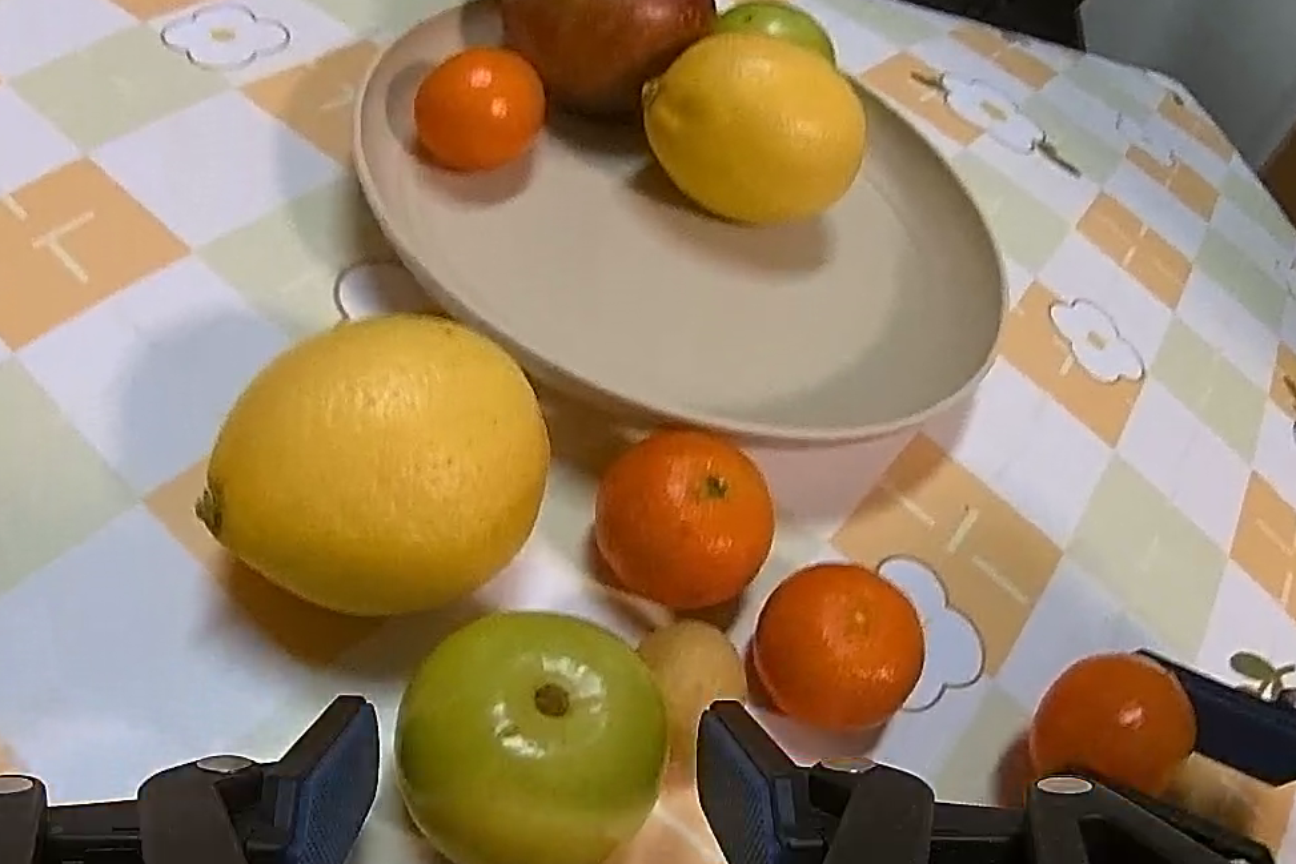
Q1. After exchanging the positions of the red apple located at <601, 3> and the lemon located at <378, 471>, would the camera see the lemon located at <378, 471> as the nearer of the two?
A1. no

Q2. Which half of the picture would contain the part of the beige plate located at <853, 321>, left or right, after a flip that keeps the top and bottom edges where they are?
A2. left

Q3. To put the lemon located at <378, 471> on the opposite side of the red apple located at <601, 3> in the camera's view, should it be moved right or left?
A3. right

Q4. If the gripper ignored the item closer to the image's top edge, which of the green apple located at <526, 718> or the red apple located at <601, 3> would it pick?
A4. the green apple

